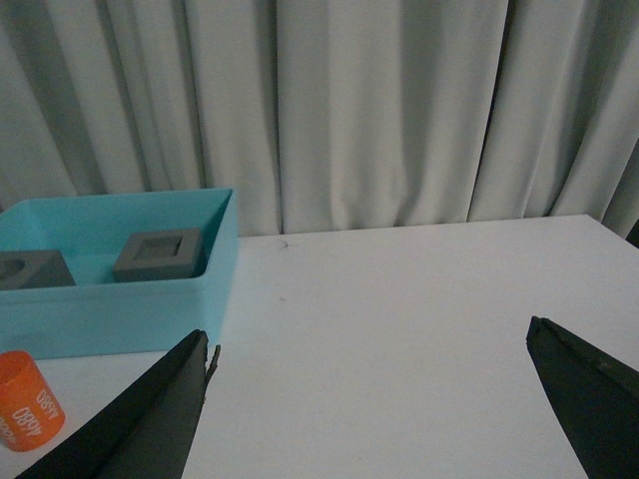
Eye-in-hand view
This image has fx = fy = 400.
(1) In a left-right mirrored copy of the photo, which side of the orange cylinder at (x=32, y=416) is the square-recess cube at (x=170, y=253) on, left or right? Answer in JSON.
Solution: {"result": "left"}
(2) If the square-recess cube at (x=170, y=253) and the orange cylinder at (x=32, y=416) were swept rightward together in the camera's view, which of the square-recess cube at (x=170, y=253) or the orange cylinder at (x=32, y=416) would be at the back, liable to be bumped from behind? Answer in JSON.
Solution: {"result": "the orange cylinder"}
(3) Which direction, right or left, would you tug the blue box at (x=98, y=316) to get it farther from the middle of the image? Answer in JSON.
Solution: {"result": "left"}
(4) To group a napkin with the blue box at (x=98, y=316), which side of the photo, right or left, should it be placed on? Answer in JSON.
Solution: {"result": "left"}
